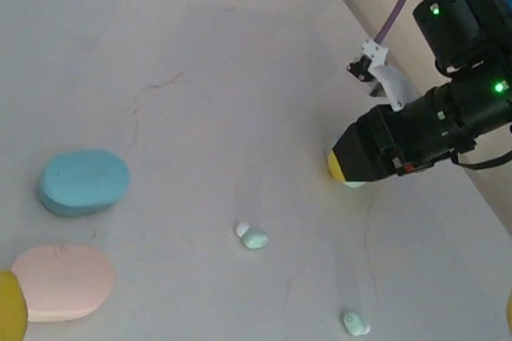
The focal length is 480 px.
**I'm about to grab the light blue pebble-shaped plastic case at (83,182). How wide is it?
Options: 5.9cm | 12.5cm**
5.9cm

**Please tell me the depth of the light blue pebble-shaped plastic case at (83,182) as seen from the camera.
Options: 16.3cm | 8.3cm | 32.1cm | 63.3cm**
32.1cm

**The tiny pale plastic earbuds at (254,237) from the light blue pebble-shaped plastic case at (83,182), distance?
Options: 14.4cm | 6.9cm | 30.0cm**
14.4cm

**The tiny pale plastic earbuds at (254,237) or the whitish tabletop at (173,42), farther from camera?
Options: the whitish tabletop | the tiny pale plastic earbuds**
the whitish tabletop

